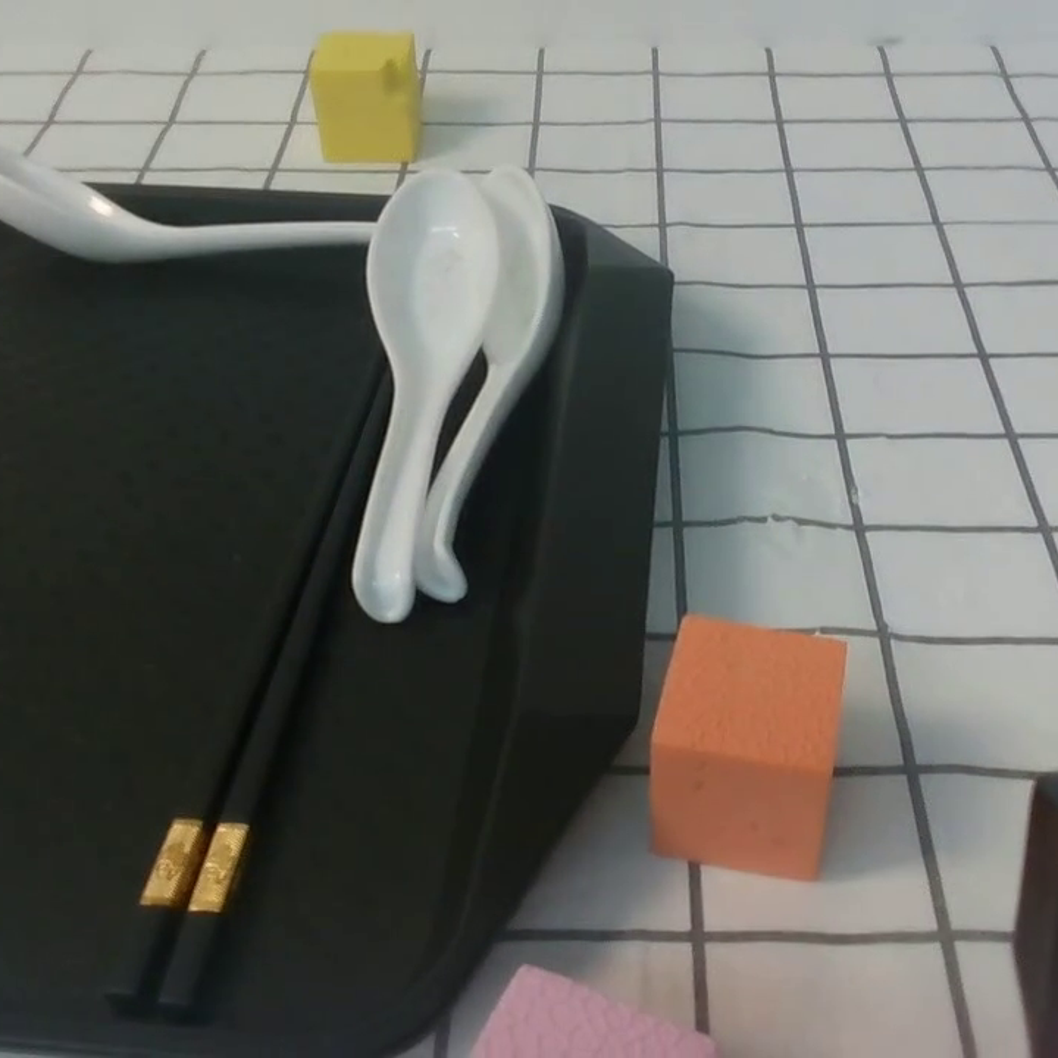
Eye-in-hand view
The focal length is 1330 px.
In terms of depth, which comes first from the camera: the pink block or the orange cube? The pink block
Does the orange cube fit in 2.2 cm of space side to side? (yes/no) No
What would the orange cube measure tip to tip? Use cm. 4.7 cm
